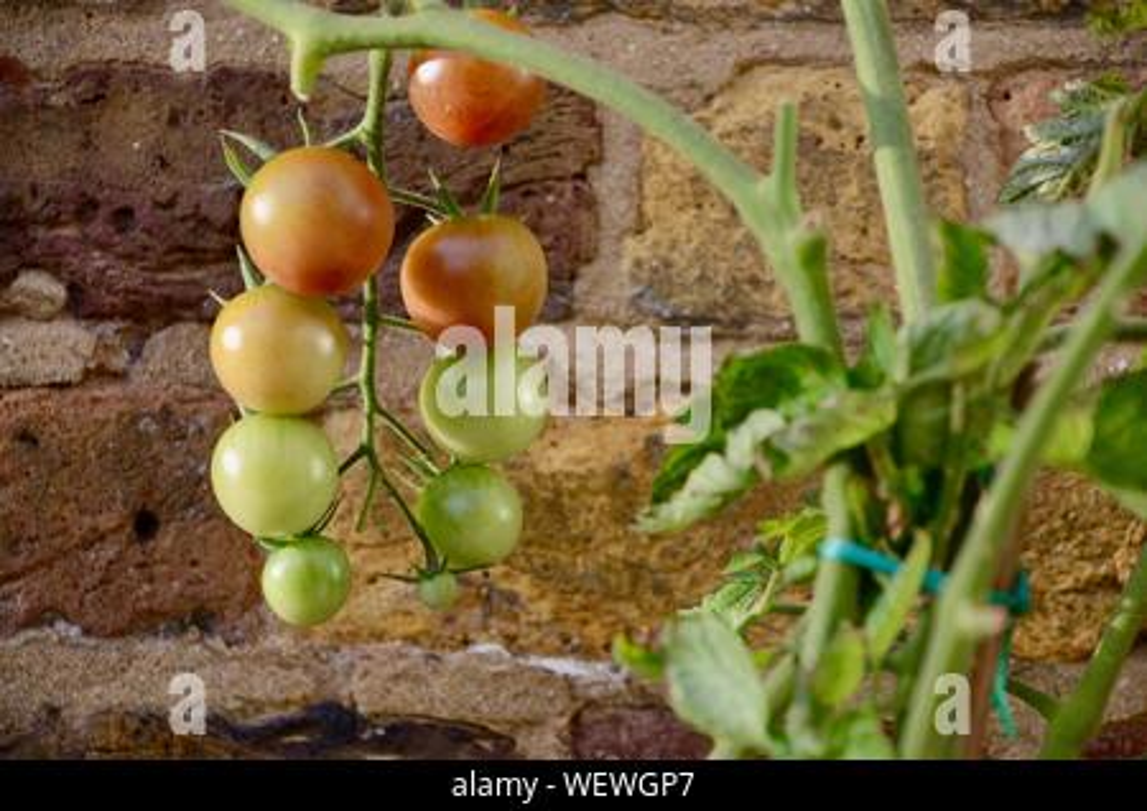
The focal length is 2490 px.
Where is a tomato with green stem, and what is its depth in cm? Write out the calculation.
Location: (317, 220)
Endpoints: (251, 184), (383, 258)
Span in the image = sqrt((383 - 251)^2 + (258 - 184)^2) = 151 px
Physical span: about 3.1 cm
Depth = focal length * physical span / span in the image = 2490 * 3.1 / 151 = 51.1 cm
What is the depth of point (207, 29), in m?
0.73
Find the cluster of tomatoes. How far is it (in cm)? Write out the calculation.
Location: (309, 343)
Endpoints: (314, 623), (477, 11)
Span in the image = sqrt((477 - 314)^2 + (623 - 11)^2) = 633 px
Physical span: about 13.5 cm
Depth = focal length * physical span / span in the image = 2490 * 13.5 / 633 = 53.1 cm
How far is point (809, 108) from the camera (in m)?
0.72
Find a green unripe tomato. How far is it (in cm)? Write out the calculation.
Location: (279, 350)
Endpoints: (212, 335), (345, 365)
Span in the image = sqrt((345 - 212)^2 + (365 - 335)^2) = 136 px
Physical span: about 2.9 cm
Depth = focal length * physical span / span in the image = 2490 * 2.9 / 136 = 53.1 cm
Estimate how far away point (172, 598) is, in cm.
72.8
